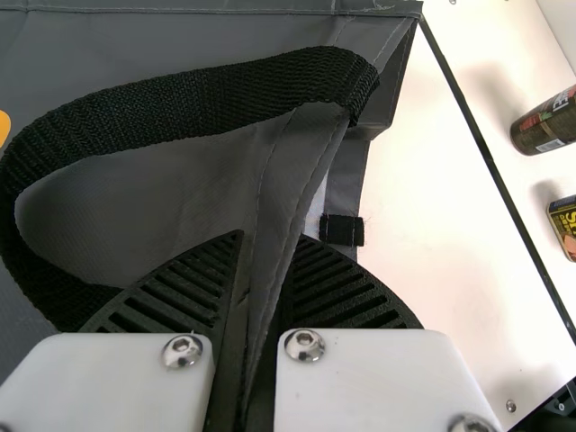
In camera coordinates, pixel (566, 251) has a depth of 50.3 centimetres.
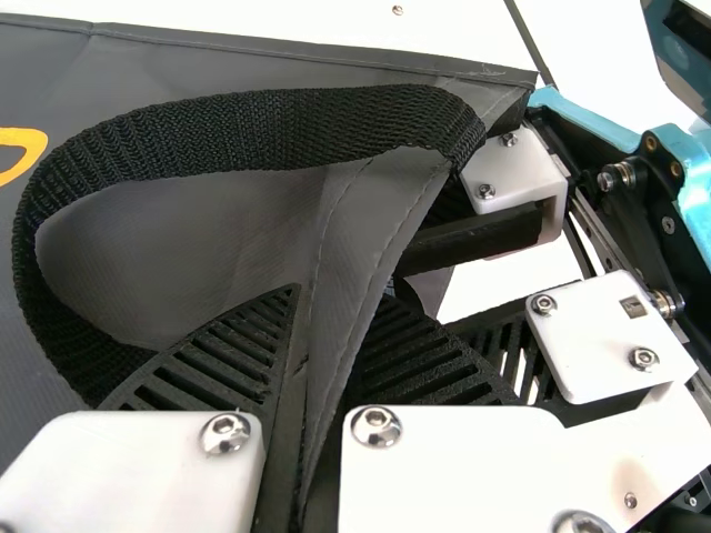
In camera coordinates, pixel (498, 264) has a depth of 43.1 centimetres.
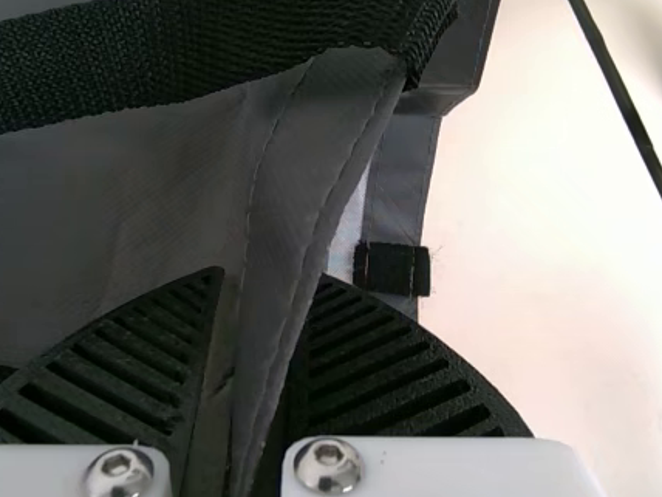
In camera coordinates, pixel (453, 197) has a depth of 43.2 centimetres.
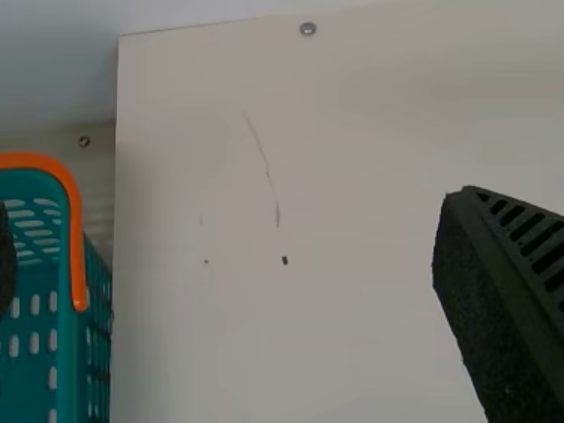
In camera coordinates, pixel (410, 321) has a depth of 41.7 centimetres.
